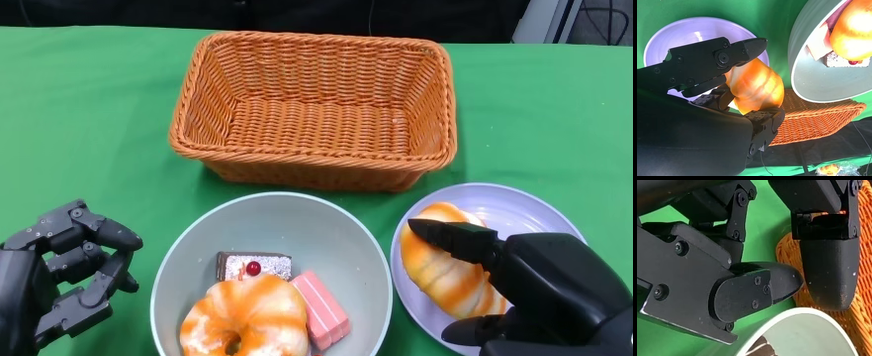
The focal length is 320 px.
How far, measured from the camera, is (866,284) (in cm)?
45.1

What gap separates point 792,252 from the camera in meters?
0.341

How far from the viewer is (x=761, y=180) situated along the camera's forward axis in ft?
1.161

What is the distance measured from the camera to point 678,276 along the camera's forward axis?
0.088 meters

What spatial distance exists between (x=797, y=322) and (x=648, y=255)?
0.565 feet

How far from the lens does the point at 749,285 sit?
0.108m

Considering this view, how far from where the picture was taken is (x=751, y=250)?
325 mm

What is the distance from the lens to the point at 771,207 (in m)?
0.362

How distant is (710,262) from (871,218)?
1.220ft

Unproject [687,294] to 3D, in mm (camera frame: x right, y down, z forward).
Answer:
(-18, 7, 91)

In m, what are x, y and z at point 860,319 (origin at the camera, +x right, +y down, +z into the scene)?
(0.100, 0.049, 0.290)

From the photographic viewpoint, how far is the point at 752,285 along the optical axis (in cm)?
10.9

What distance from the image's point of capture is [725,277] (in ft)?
0.333

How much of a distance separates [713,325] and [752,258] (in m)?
0.227

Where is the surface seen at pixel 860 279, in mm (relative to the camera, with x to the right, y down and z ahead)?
(155, 18, 450)
